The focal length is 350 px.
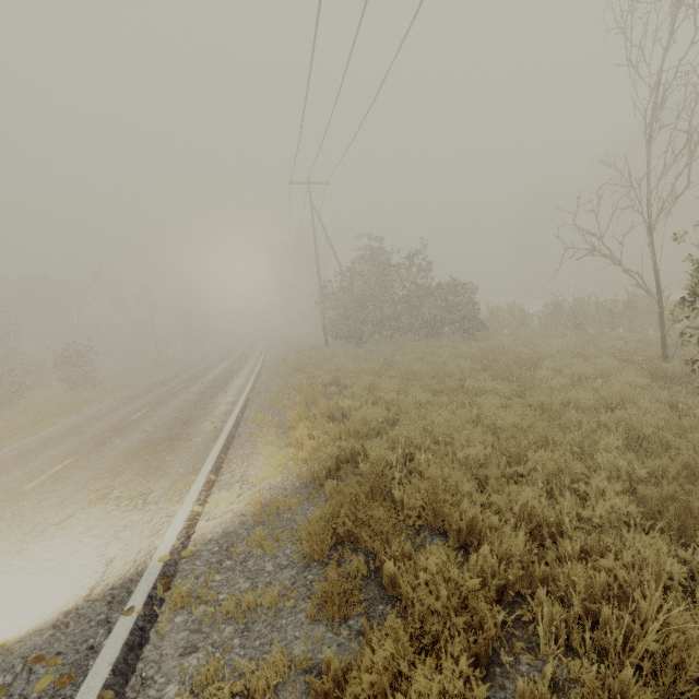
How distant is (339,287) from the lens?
22109 millimetres

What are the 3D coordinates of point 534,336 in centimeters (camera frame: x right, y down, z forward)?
(813, -55, 1534)

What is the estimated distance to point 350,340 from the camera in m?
22.8

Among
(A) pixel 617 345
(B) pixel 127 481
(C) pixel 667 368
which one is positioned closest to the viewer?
(B) pixel 127 481

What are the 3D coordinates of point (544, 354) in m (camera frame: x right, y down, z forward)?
(6.62, 0.17, 11.87)

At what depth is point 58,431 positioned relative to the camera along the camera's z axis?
12.2m

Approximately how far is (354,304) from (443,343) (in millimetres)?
7422

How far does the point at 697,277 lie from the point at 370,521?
6182 millimetres

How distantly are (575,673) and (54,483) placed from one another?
8898mm

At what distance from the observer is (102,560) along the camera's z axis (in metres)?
4.36

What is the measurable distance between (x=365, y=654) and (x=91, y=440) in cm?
1068

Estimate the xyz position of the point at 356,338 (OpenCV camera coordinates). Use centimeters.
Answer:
(46, -74, 2253)

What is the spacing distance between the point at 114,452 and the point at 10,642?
19.0 ft

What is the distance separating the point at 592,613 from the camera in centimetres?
298

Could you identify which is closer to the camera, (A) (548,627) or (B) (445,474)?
(A) (548,627)

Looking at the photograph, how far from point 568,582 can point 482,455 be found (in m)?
2.13

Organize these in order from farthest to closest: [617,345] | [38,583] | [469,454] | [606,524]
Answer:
[617,345], [469,454], [38,583], [606,524]

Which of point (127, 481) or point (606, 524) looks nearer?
point (606, 524)

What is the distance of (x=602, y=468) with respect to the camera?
4453 mm

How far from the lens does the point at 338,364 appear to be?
17.2m

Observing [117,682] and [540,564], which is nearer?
[117,682]

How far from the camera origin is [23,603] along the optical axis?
3.79 meters
